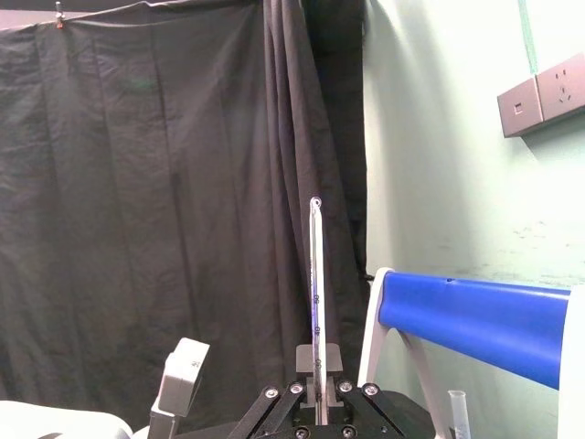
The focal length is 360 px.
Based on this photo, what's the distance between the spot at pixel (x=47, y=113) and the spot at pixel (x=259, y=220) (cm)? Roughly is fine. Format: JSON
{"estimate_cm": 78}
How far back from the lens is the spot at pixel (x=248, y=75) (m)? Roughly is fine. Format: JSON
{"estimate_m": 1.20}
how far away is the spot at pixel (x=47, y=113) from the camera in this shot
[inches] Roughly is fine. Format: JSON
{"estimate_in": 46}
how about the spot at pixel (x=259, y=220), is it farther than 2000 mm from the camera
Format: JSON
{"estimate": false}
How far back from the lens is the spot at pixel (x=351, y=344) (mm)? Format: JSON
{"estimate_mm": 878}
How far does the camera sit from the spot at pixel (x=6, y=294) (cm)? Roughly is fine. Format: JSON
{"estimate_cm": 112}
